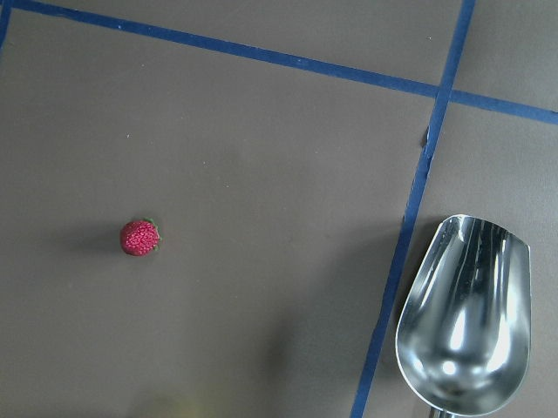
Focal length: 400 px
Work out whether the point at [111, 401] or the point at [542, 95] is the more distant one.
1) the point at [542, 95] 2) the point at [111, 401]
2
From the camera, how far is the point at [79, 380]?
1) 195 millimetres 2) 381 millimetres
2
Camera distance of the point at [538, 232]?
1) 225 millimetres 2) 333 millimetres
2
How far is the point at [221, 259] from where the picture was taken?
1) 362 millimetres 2) 206 millimetres
1
depth of the point at [229, 17]
1) 352 millimetres 2) 214 millimetres
1
Is the point at [398, 212] at less than 190 millimetres from the camera?
1) Yes 2) No
2
